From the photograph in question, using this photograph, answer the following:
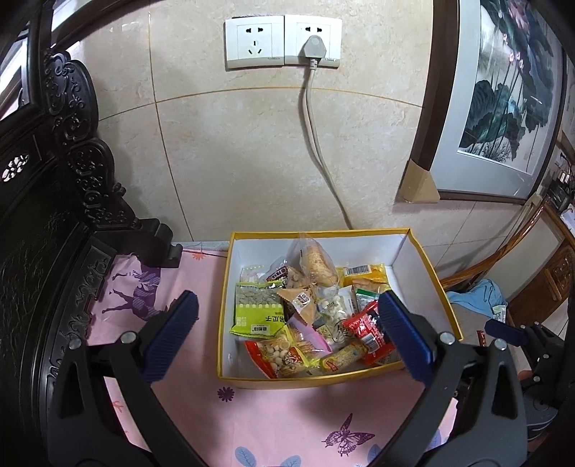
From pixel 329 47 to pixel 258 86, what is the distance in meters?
0.127

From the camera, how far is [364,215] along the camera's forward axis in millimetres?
492

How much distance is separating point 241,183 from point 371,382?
1.403ft

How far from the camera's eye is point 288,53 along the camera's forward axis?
251 millimetres

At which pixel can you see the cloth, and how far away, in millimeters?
[288,413], 247 millimeters

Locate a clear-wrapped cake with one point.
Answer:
(318, 262)

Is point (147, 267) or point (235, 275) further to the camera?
point (147, 267)

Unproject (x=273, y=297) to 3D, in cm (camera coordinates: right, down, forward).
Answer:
(-2.2, 10.7, 33.3)

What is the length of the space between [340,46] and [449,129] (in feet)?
0.827

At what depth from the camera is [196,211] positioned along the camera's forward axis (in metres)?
0.445

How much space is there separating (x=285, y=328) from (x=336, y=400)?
152 millimetres

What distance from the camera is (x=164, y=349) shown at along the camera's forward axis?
0.074 m

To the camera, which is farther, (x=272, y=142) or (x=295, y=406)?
(x=272, y=142)

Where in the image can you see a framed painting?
(496,108)

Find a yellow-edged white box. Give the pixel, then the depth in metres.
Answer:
(417, 259), 0.345 metres

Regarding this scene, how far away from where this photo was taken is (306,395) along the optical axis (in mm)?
269

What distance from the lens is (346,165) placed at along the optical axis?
1.309ft

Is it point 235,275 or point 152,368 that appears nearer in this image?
point 152,368

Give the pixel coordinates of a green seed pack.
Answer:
[256,309]

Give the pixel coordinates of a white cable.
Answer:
(316, 144)

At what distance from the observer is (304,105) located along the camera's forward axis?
31.8 centimetres

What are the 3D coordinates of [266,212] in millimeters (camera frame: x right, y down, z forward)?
(-44, -35, 465)

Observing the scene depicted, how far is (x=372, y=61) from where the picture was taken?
26.2 centimetres
